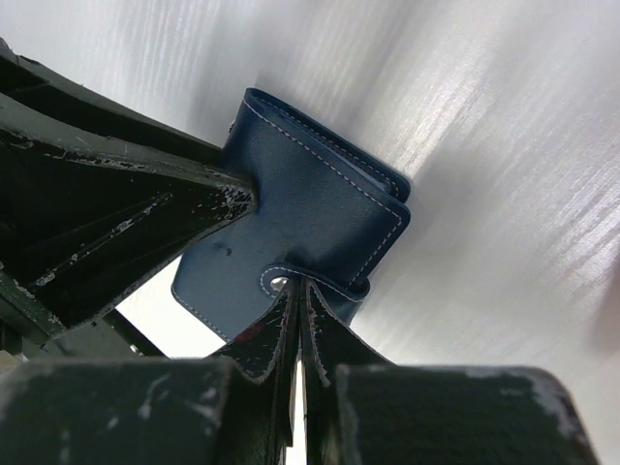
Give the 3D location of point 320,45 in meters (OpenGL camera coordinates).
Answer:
(0.004, 0.069, -0.136)

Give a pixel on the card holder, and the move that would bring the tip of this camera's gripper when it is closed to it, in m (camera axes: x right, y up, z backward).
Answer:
(310, 203), offset (0.004, 0.032, 0.007)

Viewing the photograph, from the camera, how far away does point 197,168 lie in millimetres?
130

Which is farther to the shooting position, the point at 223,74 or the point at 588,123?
the point at 223,74

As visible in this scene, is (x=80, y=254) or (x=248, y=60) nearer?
(x=80, y=254)

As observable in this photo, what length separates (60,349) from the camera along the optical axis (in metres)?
0.297

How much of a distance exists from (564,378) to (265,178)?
0.129 m

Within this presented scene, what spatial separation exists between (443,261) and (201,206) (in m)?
0.090

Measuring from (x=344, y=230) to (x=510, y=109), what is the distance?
65mm

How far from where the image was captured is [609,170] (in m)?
0.108

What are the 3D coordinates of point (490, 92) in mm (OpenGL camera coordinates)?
(56, 44, -116)

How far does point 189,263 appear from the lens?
0.176 m

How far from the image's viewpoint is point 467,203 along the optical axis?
129 millimetres

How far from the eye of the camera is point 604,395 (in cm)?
12.7

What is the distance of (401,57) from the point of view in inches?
4.93

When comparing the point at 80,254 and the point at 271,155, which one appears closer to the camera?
the point at 80,254

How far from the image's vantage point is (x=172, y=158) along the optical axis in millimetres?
125

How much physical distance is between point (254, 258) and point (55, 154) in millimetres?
83
